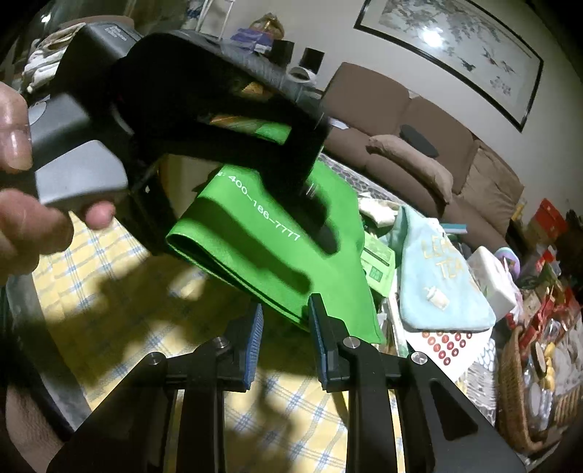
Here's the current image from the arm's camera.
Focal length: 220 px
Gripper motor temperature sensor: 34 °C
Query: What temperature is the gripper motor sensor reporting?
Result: 34 °C
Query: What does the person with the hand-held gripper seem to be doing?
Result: They seem to be using the gripper to pick up or move a green item on the cluttered table.
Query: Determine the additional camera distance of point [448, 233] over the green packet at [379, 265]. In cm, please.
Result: 7.9 centimeters.
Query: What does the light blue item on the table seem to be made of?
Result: It seems to be made of soft fabric.
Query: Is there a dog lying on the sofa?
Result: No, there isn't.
